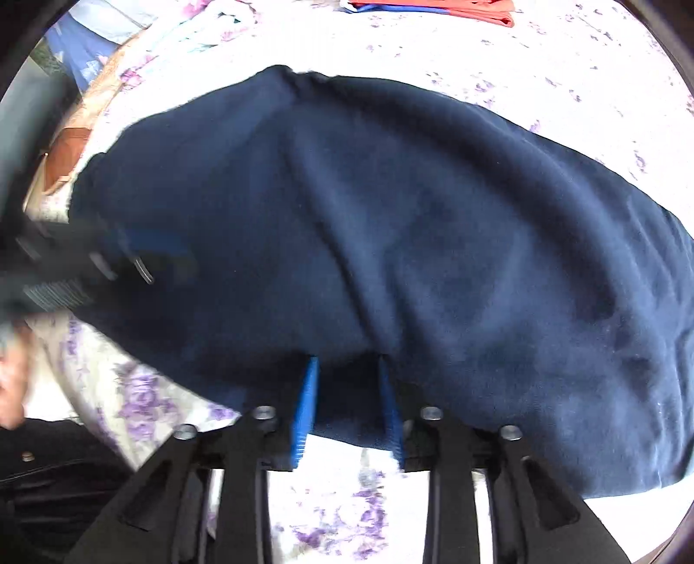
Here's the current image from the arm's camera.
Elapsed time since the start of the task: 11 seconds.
farther from camera: point x=264, y=455 or point x=402, y=362?

point x=402, y=362

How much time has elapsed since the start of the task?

The elapsed time since the start of the task is 11 seconds.

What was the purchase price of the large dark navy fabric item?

The price of the dark navy fabric item cannot be determined from the photo.

Give me the depth of the spot at x=412, y=226.

12.1 centimeters

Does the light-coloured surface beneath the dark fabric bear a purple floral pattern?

Yes, it does.

What depth would a depth sensor at the camera report for point x=433, y=86?

14.9 centimeters

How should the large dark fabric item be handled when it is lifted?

It should be grasped gently but firmly at an edge or fold and raised slowly so that it does not bunch up or drag.

Is the distance from the camera to point x=525, y=401 greater than the distance to point x=150, y=416? (yes/no)

no

